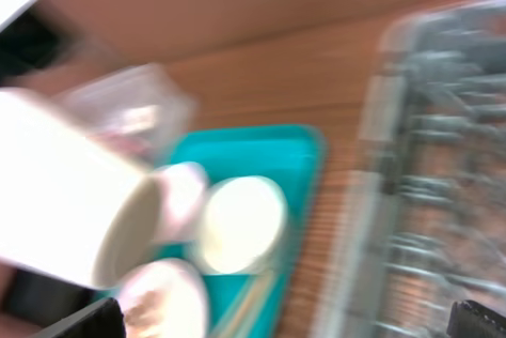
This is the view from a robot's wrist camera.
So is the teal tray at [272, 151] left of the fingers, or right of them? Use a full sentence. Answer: To bring the tool in line with the teal tray at [272, 151], nudge it left.
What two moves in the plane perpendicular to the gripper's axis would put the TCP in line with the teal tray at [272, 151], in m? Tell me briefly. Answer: The gripper should go 0.023 meters left and 0.081 meters down.
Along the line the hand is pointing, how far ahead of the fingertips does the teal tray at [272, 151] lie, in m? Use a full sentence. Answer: The along-axis distance from the fingertips to the teal tray at [272, 151] works out to 0.397 meters.
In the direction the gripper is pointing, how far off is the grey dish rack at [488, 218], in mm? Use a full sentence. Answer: In the pointing direction, the distance still to close between the jaws and the grey dish rack at [488, 218] is 196 millimeters.
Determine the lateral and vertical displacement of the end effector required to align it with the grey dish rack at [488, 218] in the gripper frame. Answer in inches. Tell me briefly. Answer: Move the gripper 6.9 inches right and 3.0 inches down.
